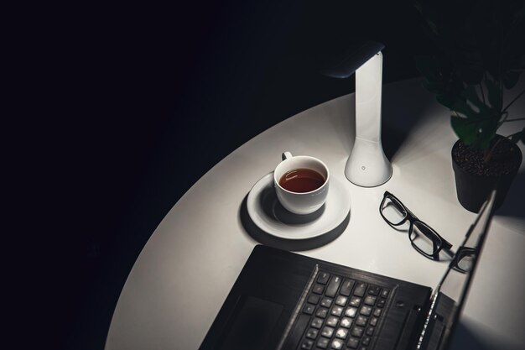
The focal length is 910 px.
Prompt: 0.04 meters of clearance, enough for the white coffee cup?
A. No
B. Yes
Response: A

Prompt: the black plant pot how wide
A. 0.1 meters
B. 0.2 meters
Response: A

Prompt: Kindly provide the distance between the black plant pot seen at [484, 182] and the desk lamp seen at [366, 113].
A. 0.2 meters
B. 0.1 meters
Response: A

